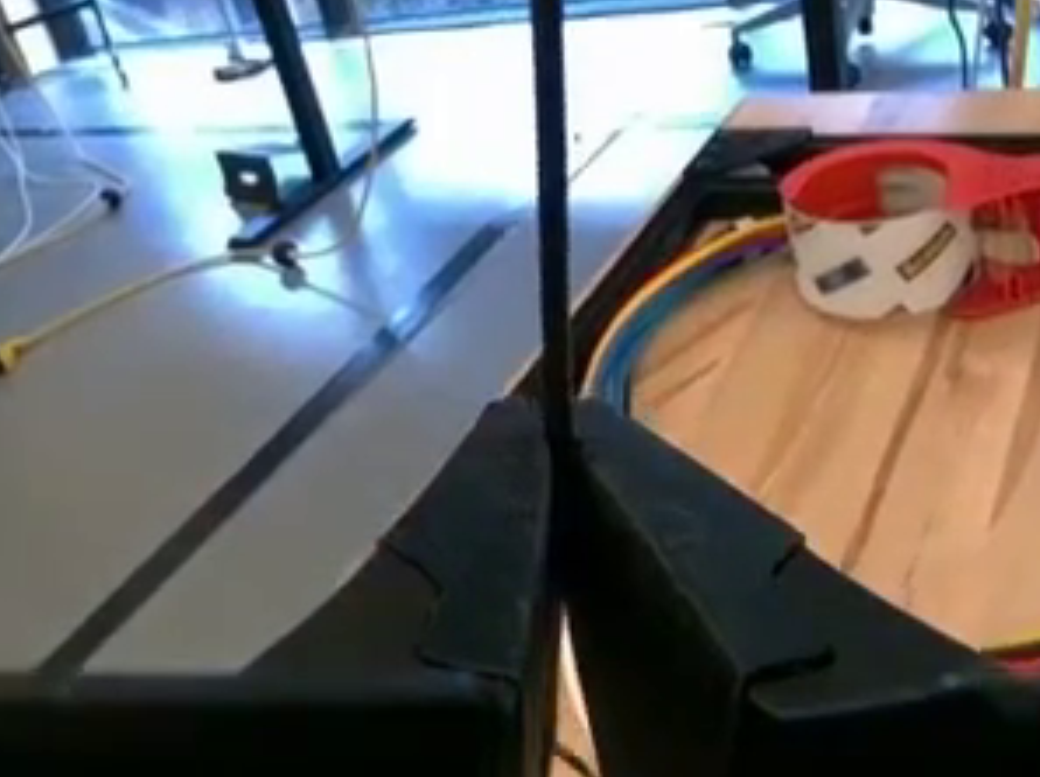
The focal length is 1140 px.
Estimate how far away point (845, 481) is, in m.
0.44
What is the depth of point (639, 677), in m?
0.08
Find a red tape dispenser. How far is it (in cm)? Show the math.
Location: (936, 225)
Endpoints: (938, 141), (938, 309)
Apparent span = 309 - 141 = 168 px
Physical span ~ 8.0 cm
Distance from the camera = focal length * physical span / apparent span = 1140 * 8.0 / 168 = 54.3 cm
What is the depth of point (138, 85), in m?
4.54
